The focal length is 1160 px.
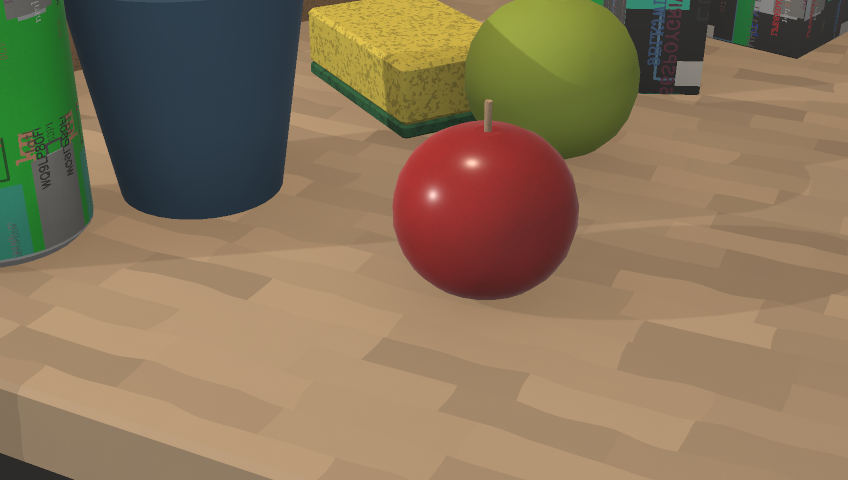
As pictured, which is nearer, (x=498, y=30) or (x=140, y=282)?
(x=140, y=282)

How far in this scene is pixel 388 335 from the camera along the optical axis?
1.207ft

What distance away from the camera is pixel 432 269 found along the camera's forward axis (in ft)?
1.205

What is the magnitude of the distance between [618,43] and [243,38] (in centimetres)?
14.9

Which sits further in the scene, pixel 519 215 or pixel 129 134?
pixel 129 134

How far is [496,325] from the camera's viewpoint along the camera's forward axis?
0.373m

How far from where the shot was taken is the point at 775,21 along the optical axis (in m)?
0.602

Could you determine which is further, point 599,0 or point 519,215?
point 599,0

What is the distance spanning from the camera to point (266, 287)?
0.394 meters

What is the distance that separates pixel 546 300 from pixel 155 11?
16.2cm

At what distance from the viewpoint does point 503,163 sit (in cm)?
35.7

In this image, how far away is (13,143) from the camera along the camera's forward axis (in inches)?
15.13

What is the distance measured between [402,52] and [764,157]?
0.162m

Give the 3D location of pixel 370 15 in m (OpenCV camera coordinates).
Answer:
(-0.026, -0.107, 0.555)

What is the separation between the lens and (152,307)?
0.382 metres

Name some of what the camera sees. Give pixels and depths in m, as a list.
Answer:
- sponge [396, 60]: 0.498 m

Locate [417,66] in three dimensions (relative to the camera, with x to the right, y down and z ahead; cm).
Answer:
(-0.3, -7.4, 49.5)

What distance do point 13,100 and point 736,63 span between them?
1.209ft
